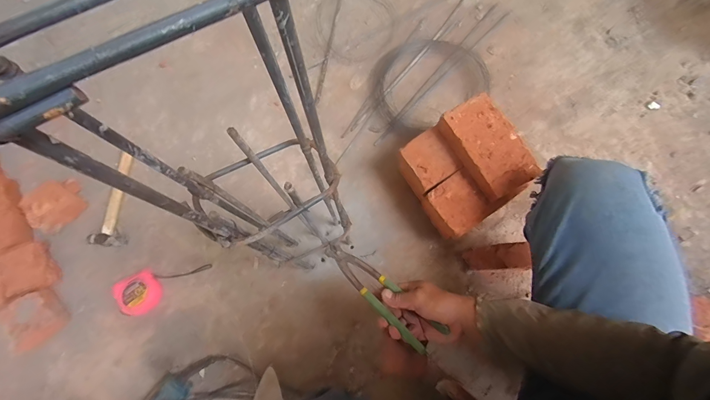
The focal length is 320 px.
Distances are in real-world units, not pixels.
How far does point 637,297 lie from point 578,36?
802 millimetres

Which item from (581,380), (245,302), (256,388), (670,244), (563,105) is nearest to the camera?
(581,380)

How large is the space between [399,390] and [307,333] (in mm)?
325

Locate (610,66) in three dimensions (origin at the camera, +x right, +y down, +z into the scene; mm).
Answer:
(696, -364, 874)

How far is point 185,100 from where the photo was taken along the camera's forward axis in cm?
85.4

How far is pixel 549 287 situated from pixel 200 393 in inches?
27.48

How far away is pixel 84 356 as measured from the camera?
0.694m

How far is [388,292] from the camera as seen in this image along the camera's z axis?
19.03 inches

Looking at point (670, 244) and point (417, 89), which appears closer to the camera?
point (670, 244)

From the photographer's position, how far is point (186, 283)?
0.735m

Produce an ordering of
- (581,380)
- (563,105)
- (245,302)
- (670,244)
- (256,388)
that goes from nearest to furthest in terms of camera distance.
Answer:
(581,380)
(670,244)
(256,388)
(245,302)
(563,105)

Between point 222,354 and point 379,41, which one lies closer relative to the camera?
point 222,354

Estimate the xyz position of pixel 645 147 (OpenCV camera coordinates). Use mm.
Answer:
(745, -134, 822)

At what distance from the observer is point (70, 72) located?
104 mm

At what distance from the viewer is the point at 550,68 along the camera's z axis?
874 millimetres

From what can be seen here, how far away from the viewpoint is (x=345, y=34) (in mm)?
898

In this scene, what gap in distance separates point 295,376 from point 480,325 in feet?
1.428

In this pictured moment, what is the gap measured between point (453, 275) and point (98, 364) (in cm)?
80.4

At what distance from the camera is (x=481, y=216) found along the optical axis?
635 millimetres

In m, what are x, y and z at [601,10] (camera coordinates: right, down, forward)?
(0.691, -0.530, 0.900)

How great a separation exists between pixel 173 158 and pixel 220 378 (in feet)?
1.765

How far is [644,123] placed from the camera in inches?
32.95

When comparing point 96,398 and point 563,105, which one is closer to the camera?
point 96,398
